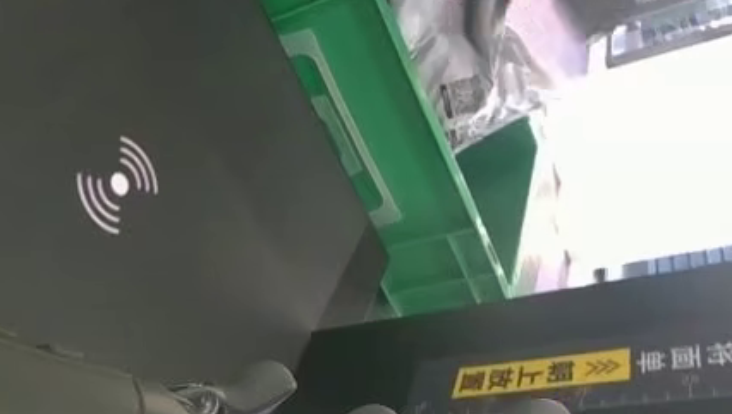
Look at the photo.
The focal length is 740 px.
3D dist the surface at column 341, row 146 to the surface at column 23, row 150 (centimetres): 30.2
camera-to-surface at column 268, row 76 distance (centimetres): 54.3
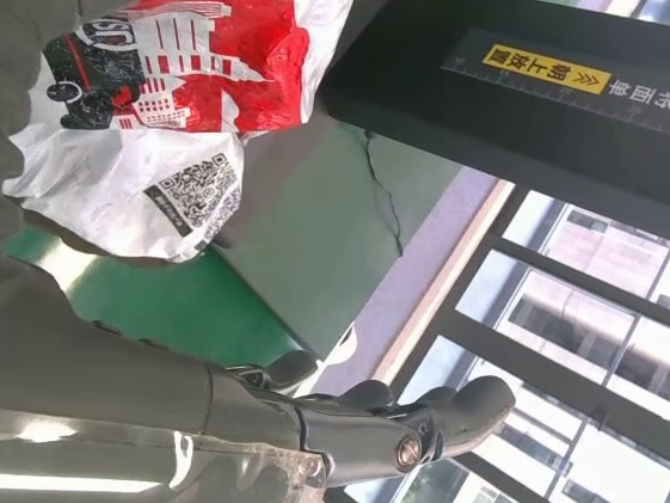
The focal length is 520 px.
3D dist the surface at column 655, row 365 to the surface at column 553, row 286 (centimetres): 66.8
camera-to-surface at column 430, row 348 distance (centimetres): 291.5
